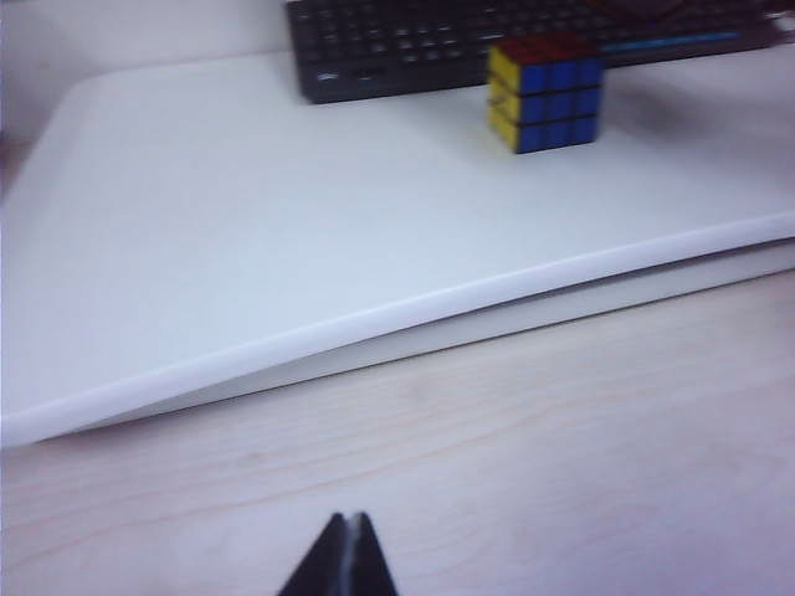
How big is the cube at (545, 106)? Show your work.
Actual span ~ 7.2 cm
Edge pixels: (545, 35), (545, 148)
Span in the image = 148 - 35 = 113 px
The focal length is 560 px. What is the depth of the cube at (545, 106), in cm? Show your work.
Depth = focal length * actual span / span in the image = 560 * 7.2 / 113 = 35.7 cm
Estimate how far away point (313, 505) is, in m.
0.232
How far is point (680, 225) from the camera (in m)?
0.290
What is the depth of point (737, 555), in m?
0.209
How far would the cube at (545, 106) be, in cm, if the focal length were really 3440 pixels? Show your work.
Depth = focal length * actual span / span in the image = 3440 * 7.2 / 113 = 219.2 cm
